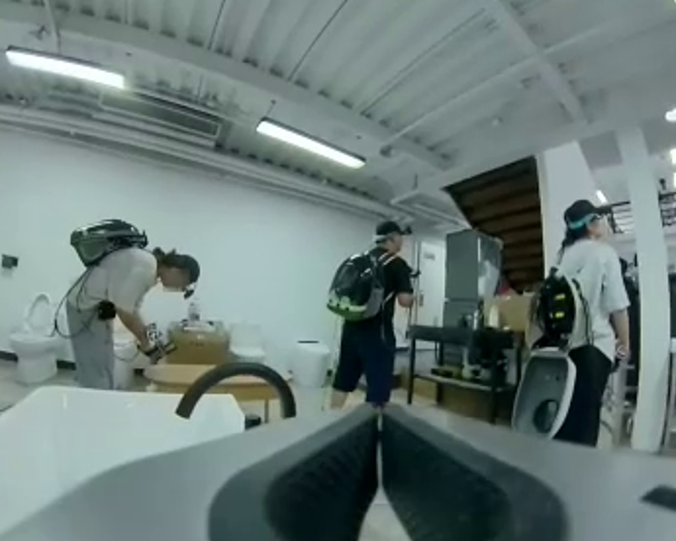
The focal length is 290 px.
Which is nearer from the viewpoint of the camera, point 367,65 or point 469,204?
point 367,65

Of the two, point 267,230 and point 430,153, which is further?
point 267,230

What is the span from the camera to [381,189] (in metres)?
4.319

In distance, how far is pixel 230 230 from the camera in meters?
3.560

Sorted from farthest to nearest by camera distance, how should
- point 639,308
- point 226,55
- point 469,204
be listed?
point 469,204, point 226,55, point 639,308

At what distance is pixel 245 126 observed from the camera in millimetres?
2919

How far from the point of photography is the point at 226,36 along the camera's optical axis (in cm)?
184.6

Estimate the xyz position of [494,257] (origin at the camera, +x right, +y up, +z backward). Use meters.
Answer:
(1.862, 0.146, -3.191)

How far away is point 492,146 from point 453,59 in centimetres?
118.9

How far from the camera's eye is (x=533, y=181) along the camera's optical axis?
2.812 metres

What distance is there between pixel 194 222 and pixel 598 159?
568.3cm

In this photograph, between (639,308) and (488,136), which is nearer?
(639,308)

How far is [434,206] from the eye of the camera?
4383 mm

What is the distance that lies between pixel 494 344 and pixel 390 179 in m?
2.711

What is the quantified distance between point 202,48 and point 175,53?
232mm

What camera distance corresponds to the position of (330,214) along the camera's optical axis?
4.279 metres

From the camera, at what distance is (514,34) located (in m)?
1.300

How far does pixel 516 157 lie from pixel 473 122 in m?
0.603

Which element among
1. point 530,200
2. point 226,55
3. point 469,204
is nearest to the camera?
point 226,55

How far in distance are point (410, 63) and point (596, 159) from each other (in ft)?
11.584

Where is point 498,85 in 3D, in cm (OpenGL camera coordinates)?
(131.7, 157.4, -198.4)

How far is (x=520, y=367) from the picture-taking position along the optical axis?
2.207 meters

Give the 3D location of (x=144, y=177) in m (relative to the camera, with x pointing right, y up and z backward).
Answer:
(-2.266, 1.048, -3.064)
